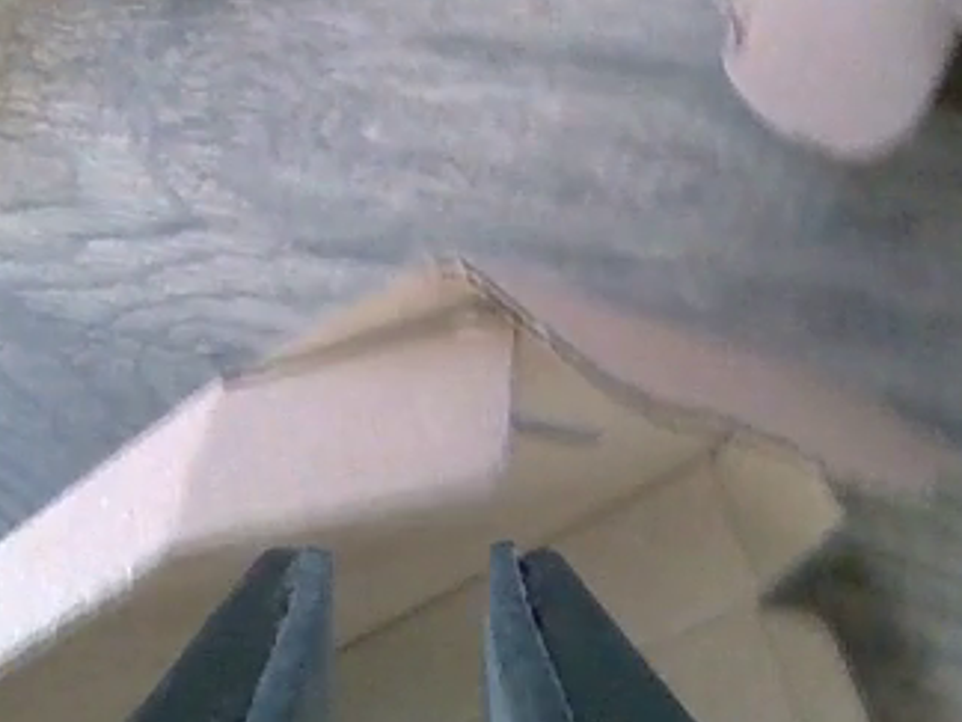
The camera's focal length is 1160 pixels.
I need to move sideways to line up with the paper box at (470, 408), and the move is 0.3 inches to the right.
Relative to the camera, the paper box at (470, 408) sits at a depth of 5.2 inches.
